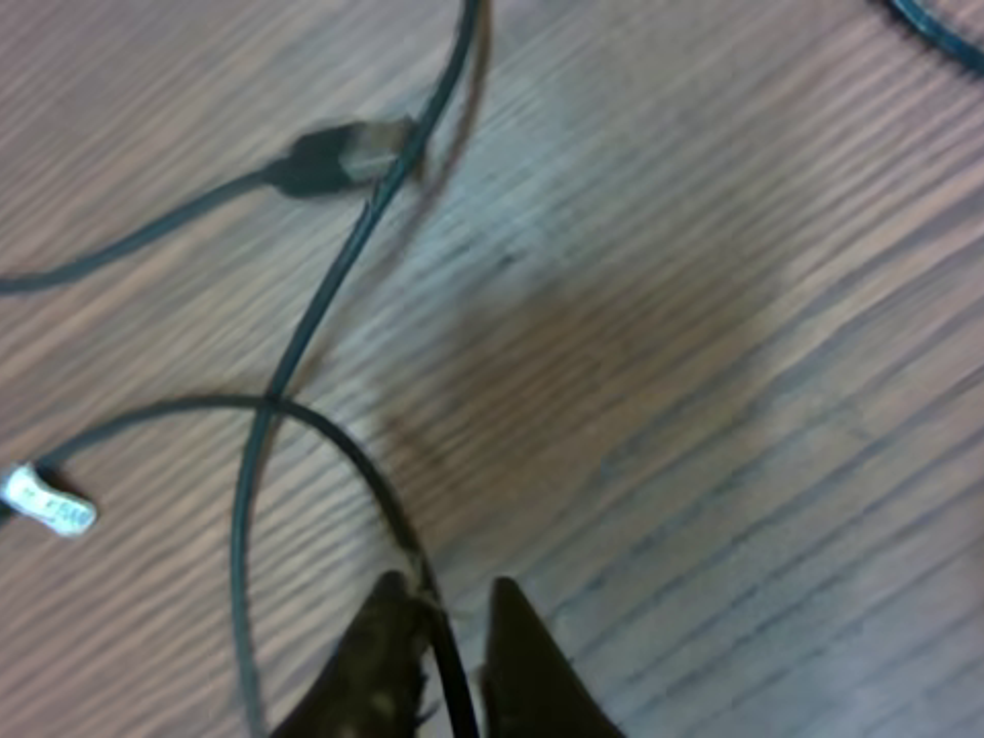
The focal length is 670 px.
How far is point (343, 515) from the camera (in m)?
0.16
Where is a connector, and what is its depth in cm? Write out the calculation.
Location: (339, 156)
Endpoints: (267, 177), (404, 143)
Size in the image = sqrt((404 - 267)**2 + (177 - 143)**2) = 141 px
Physical size ~ 3.2 cm
Distance = focal length * physical size / size in the image = 670 * 3.2 / 141 = 15.2 cm
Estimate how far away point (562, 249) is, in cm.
14.4
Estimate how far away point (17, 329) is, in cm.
16.3
